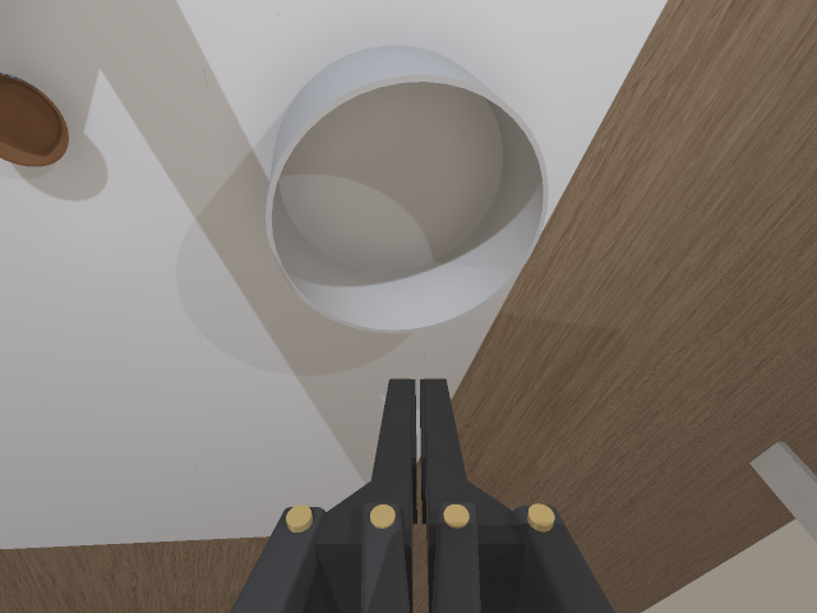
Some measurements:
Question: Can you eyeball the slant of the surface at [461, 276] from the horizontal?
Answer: 90°.

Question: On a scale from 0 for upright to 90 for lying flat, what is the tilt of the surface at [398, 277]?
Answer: 1°.

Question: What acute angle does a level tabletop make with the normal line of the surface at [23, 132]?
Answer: 90°.

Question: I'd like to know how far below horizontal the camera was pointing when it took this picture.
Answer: 49°.

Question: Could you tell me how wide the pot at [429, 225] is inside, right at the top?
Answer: 6.8 in.

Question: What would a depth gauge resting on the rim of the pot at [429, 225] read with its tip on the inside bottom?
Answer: 3.0 in.

